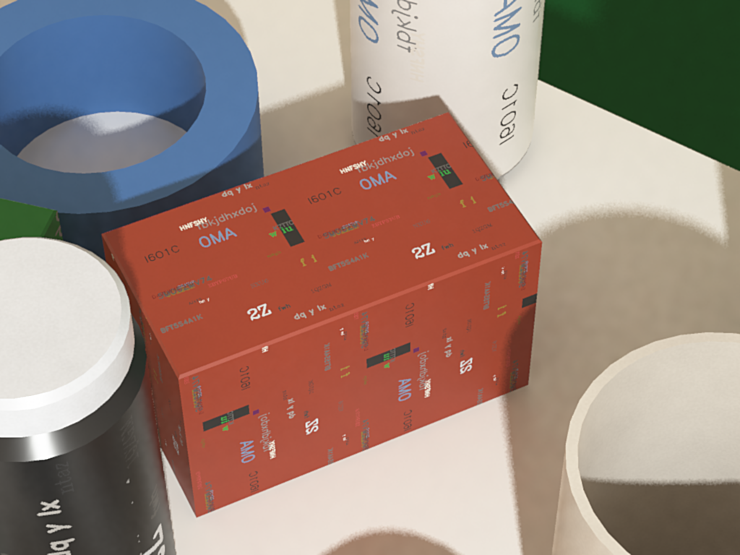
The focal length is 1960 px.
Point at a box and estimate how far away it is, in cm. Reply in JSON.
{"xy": [329, 308], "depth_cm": 57.0}
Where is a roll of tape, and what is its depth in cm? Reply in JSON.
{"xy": [128, 75], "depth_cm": 70.9}
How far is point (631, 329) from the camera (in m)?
0.66
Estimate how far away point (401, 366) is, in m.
0.60
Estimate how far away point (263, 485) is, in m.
0.61
